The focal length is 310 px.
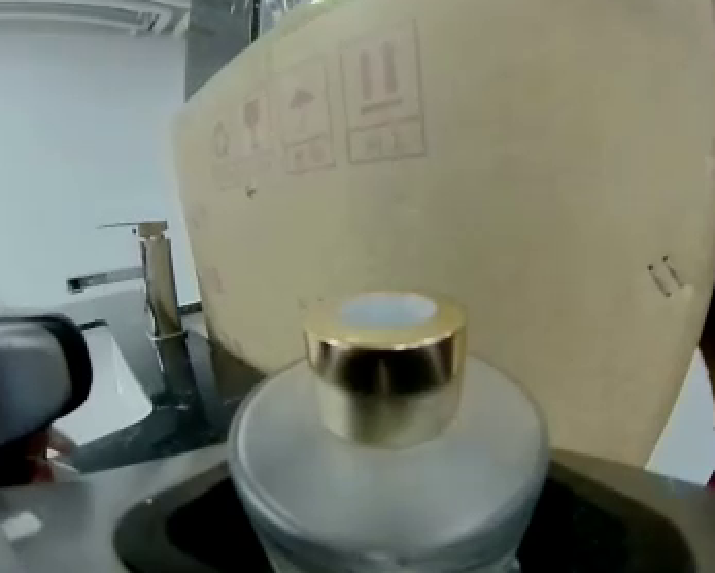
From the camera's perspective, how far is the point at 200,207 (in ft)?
1.073

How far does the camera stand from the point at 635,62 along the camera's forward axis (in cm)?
7.5

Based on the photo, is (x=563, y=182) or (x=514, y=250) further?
(x=514, y=250)

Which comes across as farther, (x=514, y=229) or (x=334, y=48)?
(x=334, y=48)

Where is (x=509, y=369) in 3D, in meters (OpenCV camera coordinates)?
(0.080, 0.045, 0.150)

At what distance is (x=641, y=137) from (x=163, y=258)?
496mm

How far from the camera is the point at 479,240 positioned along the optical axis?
0.457ft

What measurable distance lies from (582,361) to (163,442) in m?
0.297

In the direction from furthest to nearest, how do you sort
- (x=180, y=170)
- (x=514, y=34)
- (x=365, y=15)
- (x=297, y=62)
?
(x=180, y=170) > (x=297, y=62) > (x=365, y=15) > (x=514, y=34)

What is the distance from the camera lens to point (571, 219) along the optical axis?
0.110 m

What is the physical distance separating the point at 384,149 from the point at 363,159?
0.015 metres

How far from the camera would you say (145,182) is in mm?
2079

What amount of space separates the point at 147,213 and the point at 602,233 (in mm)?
2689

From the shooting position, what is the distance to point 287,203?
8.62 inches

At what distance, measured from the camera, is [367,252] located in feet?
0.610

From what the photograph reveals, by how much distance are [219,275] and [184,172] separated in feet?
0.428

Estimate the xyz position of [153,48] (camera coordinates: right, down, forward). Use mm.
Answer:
(-1583, -1775, 1846)

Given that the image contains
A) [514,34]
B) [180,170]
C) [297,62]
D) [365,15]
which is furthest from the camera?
[180,170]

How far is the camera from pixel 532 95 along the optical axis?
4.09 inches

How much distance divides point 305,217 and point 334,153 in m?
0.051

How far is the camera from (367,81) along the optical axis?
5.82 inches

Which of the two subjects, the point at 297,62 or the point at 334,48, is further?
the point at 297,62

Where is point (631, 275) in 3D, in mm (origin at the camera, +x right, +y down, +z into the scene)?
(113, -5, 100)
